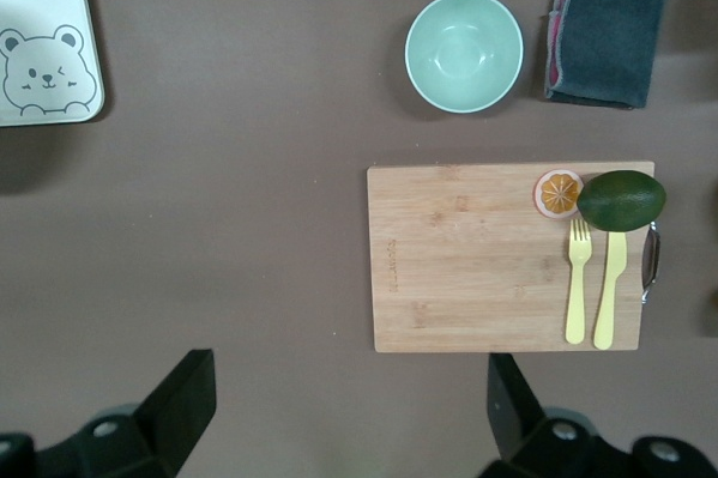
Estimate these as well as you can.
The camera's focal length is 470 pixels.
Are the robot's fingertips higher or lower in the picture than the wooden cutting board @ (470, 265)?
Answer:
lower
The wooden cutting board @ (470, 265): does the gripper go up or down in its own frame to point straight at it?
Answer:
down
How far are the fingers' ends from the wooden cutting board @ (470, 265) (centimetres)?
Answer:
41.7 cm
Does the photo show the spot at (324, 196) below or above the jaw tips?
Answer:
above
